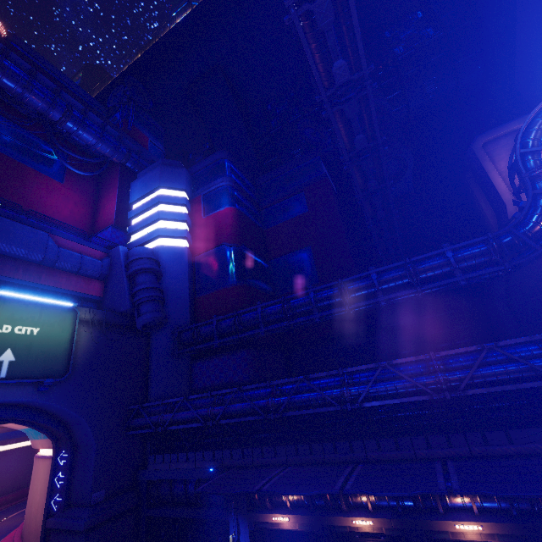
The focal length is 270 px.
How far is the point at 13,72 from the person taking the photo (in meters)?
28.6

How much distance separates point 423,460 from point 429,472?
2.32 meters

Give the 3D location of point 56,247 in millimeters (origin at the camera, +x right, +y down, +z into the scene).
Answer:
(-19025, -2064, 24016)

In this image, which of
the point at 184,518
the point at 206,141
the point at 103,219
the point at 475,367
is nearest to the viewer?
the point at 475,367

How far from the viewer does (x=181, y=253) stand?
32.4 metres

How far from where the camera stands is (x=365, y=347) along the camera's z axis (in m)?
27.6

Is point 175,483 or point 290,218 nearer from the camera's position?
point 175,483

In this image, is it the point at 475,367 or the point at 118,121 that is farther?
the point at 118,121

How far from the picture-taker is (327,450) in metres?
16.6

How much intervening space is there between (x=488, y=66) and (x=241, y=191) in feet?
152

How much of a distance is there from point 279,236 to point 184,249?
1278 centimetres

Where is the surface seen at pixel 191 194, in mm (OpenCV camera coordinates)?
(-10911, -10561, 37344)

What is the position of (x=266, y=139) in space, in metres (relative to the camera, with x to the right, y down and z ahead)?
(-1.01, -28.58, 58.81)

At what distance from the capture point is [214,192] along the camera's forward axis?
35312 mm

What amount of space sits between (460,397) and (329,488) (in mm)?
9032

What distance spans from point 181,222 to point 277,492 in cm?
3002

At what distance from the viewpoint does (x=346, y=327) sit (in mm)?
29766

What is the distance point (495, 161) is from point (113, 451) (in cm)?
4162

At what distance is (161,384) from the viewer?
85.1 ft

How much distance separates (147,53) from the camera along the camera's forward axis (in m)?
59.4

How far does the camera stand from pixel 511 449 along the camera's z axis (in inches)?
507

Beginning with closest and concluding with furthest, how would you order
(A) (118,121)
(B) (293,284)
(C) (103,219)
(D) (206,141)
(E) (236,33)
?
(B) (293,284) → (C) (103,219) → (A) (118,121) → (E) (236,33) → (D) (206,141)
